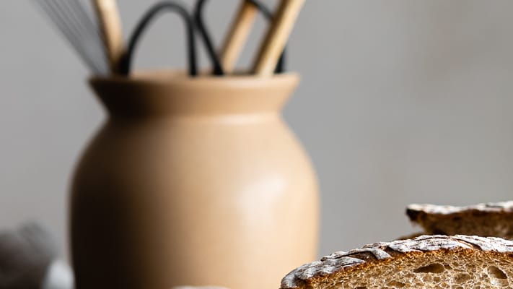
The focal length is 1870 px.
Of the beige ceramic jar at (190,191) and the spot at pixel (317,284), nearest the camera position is the spot at pixel (317,284).
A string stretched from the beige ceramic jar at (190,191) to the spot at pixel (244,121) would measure 5 cm.
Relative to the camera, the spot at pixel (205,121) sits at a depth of 99 cm.
